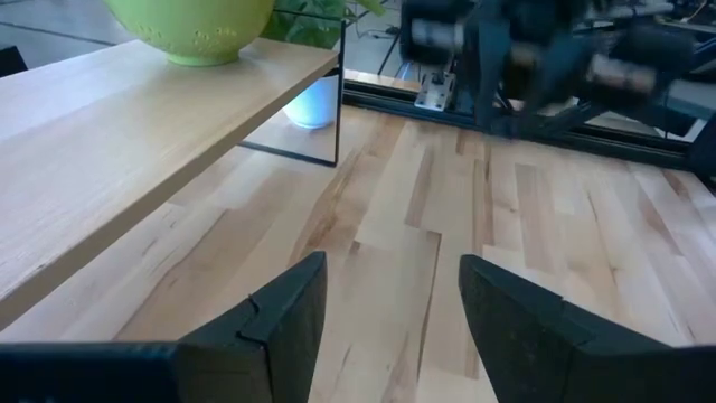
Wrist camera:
**I want to know how far pixel column 10, row 246 is from the camera.
a: 44 mm
b: 146 mm
c: 80 mm
d: 24 mm**
b

**Is pixel column 396, row 340 at a shallower depth than pixel column 570, row 181?
a: Yes
b: No**
a

**Note to self: check how much farther pixel column 584, row 148 is from the camera than pixel column 219, row 309.
a: 275 mm
b: 137 mm**
a

**Distance of pixel column 578, row 334 from the lens?
a: 284 mm
b: 131 mm
c: 60 mm**
c

**does pixel column 505, row 292 exceed 60 mm in distance from the camera
a: Yes
b: No**
a

**If you stretched a string from pixel column 584, row 148 straight to pixel column 10, row 246, how long would it be?
a: 90 mm
b: 665 mm
c: 176 mm
d: 342 mm**
b

